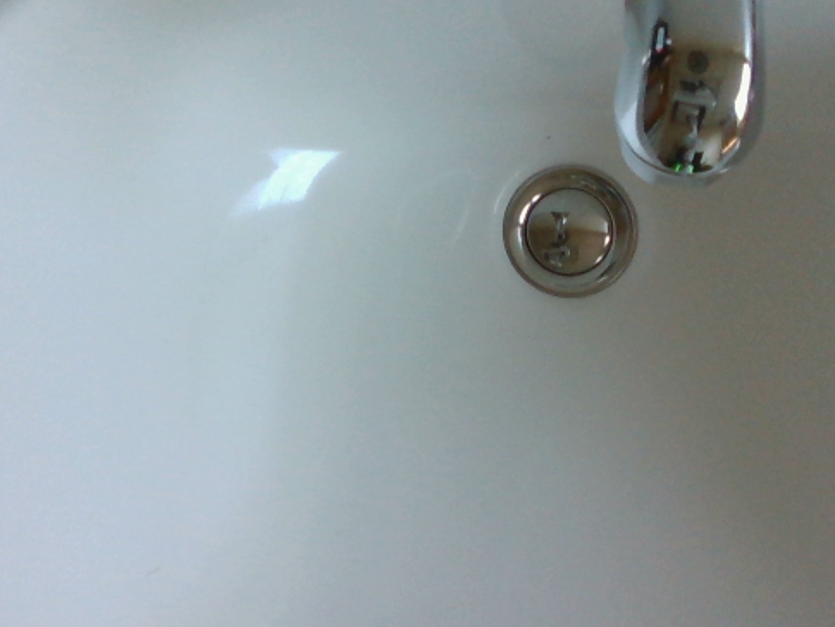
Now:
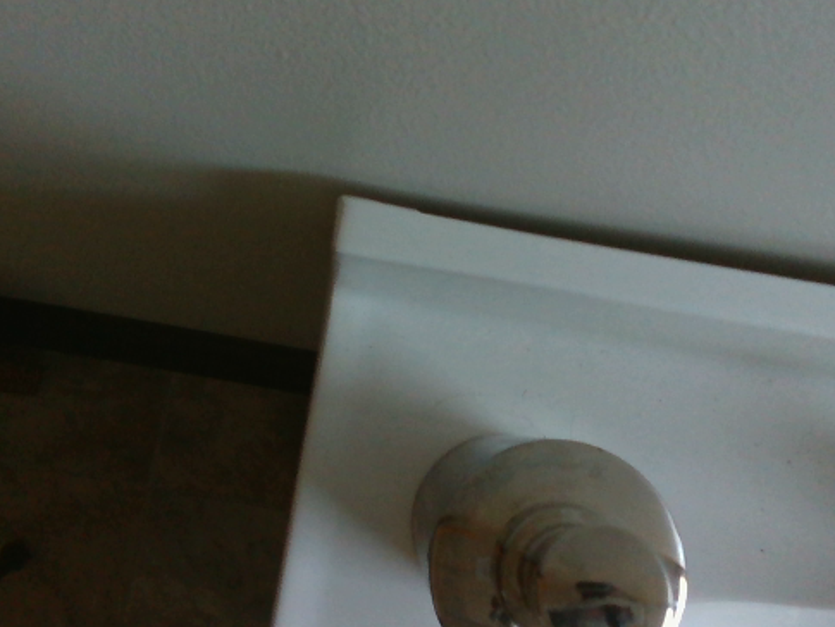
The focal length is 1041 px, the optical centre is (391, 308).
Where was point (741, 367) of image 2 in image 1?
out of view
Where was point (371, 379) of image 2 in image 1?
out of view
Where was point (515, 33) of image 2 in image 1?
out of view
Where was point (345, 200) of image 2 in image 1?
out of view
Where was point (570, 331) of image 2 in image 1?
out of view
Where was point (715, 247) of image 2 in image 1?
out of view
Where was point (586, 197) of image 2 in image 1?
out of view
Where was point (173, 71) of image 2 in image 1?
out of view
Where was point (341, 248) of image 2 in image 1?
out of view
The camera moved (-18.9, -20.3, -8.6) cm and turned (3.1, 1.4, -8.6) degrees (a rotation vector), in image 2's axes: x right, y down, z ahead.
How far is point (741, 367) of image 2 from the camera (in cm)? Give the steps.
Match in image 1: out of view, so can't triangulate
Depth ≈ 42.0 cm
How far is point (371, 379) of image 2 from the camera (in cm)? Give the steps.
Match in image 1: out of view, so can't triangulate
Depth ≈ 41.5 cm
